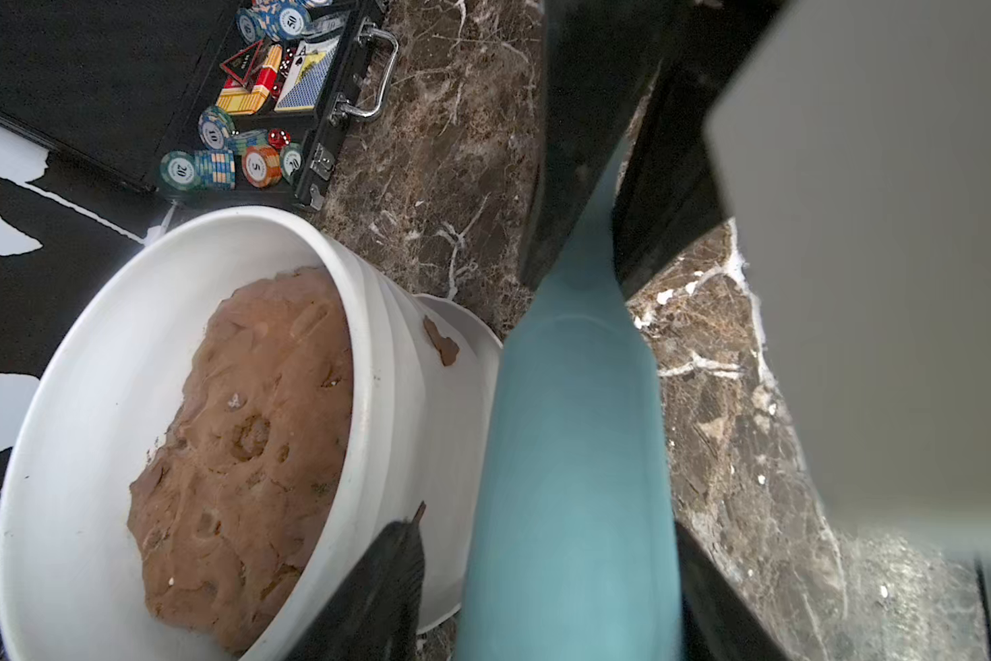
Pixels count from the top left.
fingertip advance needed to reach the lumpy brown mass (cm): 9.9
L/R of the lumpy brown mass w.r.t. gripper: left
